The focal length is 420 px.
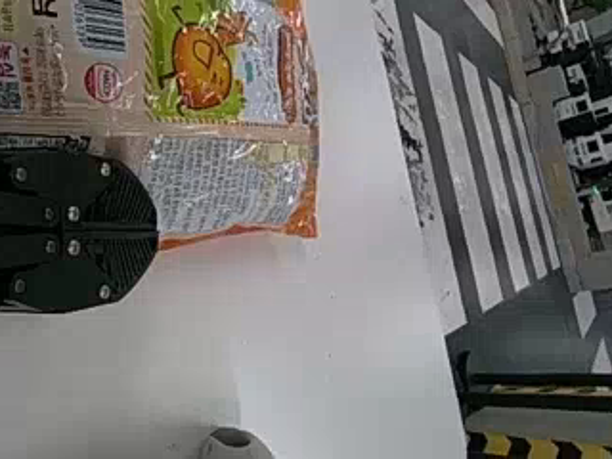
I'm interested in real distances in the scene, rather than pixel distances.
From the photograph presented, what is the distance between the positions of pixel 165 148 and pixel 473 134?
152.91 inches

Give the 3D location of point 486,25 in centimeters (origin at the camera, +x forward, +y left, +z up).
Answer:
(526.2, -225.3, 255.1)

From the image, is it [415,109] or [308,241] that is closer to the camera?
[308,241]

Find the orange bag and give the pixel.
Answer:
[228, 180]

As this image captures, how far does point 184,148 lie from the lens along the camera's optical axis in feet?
0.699

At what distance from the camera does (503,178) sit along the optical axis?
4.208 metres

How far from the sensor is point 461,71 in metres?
3.843

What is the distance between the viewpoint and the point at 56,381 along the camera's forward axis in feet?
0.616

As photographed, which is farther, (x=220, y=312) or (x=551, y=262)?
(x=551, y=262)

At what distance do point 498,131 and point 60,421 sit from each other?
4906 millimetres

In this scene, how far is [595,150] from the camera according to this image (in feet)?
25.613

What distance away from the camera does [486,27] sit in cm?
524.1

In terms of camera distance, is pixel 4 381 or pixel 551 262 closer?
pixel 4 381

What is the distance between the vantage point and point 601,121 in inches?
321.93

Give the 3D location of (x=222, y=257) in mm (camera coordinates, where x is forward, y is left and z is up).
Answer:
(280, 57, -19)

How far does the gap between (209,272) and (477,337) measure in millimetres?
2810

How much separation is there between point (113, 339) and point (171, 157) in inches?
3.93

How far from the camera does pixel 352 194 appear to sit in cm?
42.6
